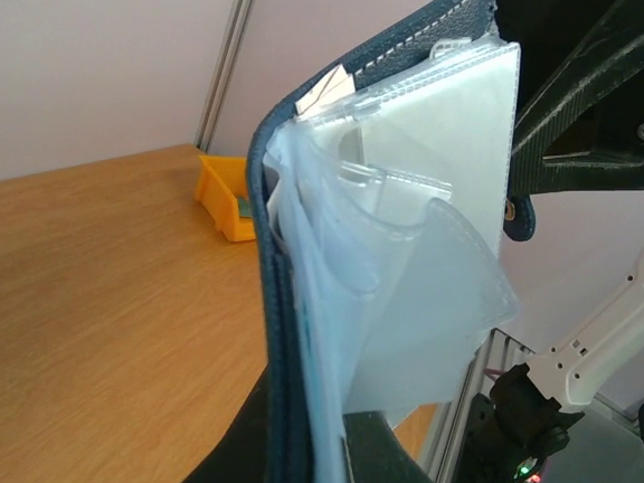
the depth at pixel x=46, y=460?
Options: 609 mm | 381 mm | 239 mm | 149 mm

381 mm

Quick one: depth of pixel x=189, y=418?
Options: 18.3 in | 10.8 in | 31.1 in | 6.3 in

18.3 in

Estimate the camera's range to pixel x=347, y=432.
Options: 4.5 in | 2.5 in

2.5 in

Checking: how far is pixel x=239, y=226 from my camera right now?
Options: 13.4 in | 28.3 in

28.3 in

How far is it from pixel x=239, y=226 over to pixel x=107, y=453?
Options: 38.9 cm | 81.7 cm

38.9 cm

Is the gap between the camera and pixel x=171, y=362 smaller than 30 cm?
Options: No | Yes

No

